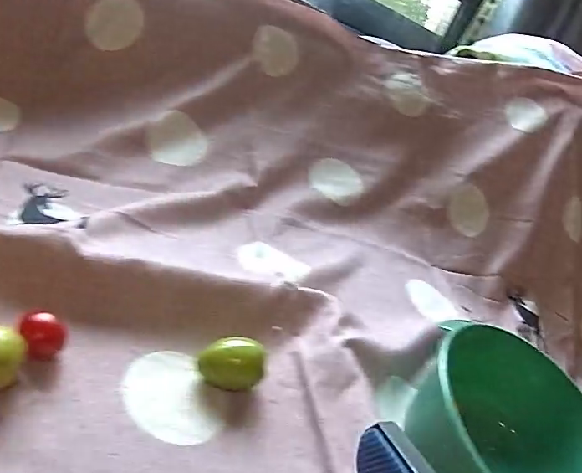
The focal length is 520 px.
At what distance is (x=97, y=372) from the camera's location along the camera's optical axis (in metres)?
0.281

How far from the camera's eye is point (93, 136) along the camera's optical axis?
0.463m

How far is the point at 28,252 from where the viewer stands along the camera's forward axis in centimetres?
29.4

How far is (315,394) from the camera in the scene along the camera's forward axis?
0.326 metres

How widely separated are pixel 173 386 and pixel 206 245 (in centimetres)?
15.4

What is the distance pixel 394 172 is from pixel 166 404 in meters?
0.464

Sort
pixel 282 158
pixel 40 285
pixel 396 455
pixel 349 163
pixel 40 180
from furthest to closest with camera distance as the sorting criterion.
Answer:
1. pixel 349 163
2. pixel 282 158
3. pixel 40 180
4. pixel 40 285
5. pixel 396 455

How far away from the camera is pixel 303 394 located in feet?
1.081

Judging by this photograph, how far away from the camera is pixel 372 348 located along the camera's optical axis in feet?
1.247

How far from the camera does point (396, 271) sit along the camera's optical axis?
0.562m

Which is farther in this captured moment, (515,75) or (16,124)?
(515,75)

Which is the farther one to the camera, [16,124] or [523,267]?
[523,267]

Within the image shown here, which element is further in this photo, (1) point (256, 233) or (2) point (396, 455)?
(1) point (256, 233)

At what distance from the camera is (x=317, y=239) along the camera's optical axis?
531 millimetres

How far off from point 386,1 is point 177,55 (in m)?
1.102

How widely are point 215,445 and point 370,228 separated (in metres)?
0.374

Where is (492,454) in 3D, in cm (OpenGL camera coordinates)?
(18.3, -17.6, -39.1)

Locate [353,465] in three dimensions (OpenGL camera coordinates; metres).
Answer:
(0.043, -0.134, -0.286)

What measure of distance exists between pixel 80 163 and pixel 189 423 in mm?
268

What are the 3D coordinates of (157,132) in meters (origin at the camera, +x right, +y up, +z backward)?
(-0.132, 0.107, -0.504)

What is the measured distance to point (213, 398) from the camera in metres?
0.308

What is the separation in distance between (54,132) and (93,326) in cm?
24.5

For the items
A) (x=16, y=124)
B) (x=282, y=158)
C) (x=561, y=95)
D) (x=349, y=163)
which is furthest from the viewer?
(x=561, y=95)
